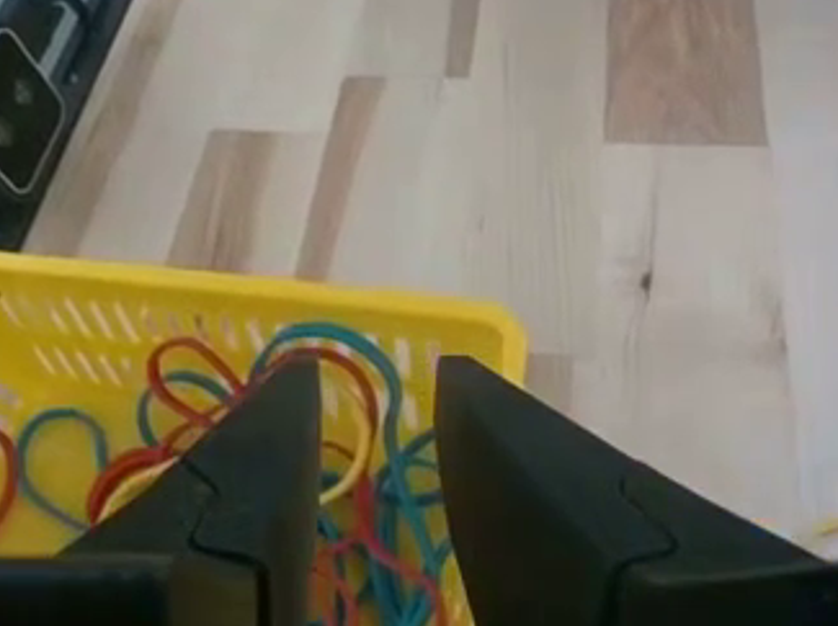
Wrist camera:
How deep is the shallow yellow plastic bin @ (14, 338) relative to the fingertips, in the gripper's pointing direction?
0.108 metres
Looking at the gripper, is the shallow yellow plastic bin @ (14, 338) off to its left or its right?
left
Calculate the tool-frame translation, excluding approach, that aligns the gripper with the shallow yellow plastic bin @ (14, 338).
0.088 metres to the left, then 0.048 metres down
